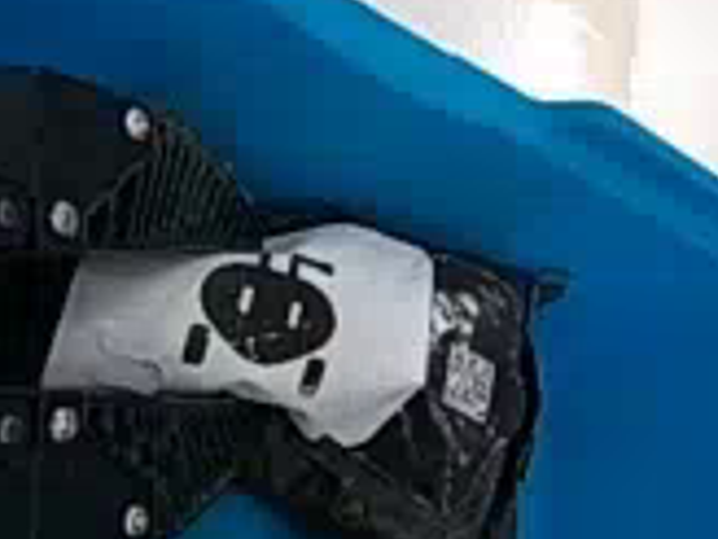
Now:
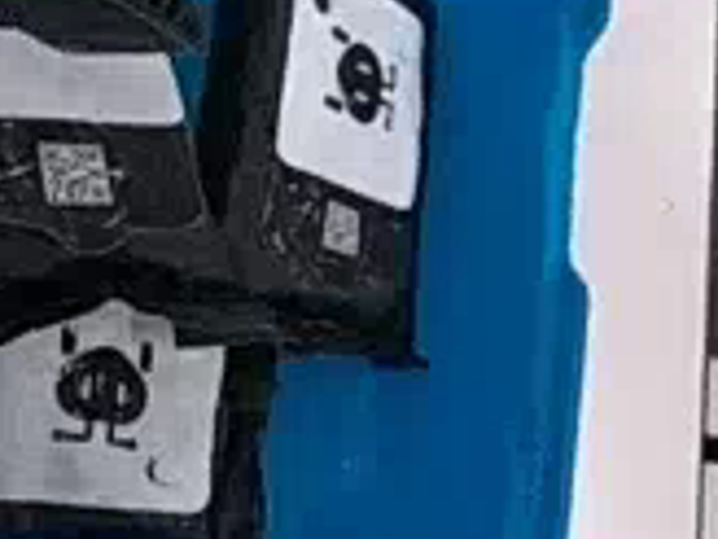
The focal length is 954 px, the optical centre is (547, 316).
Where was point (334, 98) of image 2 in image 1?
out of view
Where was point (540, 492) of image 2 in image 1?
out of view
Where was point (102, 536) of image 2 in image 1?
out of view
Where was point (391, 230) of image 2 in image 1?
out of view
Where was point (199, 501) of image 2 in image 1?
out of view
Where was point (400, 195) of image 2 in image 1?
out of view
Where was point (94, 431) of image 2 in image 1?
out of view
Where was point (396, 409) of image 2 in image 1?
out of view
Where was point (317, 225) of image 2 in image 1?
out of view
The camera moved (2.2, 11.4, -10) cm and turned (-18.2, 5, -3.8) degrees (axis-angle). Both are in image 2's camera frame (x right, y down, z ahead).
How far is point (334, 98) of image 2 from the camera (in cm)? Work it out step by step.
In image 1: out of view, so can't triangulate
Depth ~ 27.7 cm
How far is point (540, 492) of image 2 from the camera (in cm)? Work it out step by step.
In image 1: out of view, so can't triangulate
Depth ~ 29.0 cm
